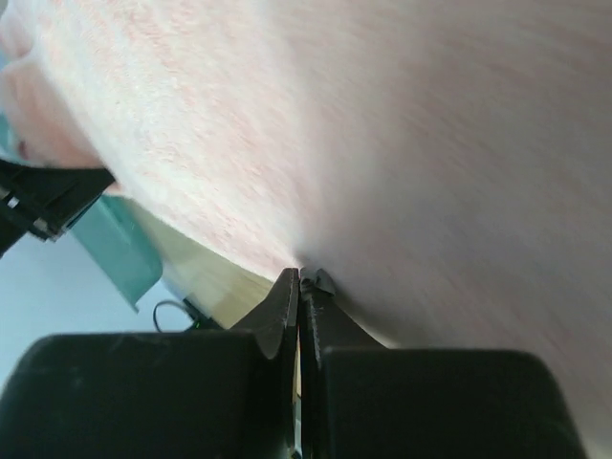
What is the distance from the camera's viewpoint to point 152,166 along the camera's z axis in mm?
233

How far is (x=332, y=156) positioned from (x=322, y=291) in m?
0.043

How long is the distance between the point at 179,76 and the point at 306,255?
0.081 metres

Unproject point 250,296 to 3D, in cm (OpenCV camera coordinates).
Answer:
(-4.7, 5.5, 30.6)

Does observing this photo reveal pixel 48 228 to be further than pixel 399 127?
Yes

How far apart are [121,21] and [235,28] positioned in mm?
80

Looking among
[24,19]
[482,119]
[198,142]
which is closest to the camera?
[482,119]

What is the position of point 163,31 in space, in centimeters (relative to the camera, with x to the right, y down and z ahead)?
(-4.8, -6.6, 12.4)

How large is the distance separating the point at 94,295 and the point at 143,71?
2.628 ft

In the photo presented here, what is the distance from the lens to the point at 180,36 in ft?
0.389

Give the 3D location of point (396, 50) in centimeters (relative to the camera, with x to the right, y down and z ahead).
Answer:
(1.6, -3.2, 6.6)

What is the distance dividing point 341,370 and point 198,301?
1.985 ft

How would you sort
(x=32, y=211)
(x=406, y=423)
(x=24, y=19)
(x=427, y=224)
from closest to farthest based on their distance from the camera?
1. (x=406, y=423)
2. (x=427, y=224)
3. (x=24, y=19)
4. (x=32, y=211)

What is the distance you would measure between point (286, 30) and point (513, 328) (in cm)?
8.4

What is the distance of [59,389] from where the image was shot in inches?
1.22

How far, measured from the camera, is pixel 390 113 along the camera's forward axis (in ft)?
0.245

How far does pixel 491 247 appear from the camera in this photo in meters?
0.076

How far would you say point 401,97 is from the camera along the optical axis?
7.1 centimetres

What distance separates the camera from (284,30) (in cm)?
8.3

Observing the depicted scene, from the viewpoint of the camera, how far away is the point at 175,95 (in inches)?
5.84

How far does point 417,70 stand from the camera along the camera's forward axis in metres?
0.065

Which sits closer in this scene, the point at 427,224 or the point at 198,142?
the point at 427,224

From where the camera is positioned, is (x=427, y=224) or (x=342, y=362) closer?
(x=342, y=362)
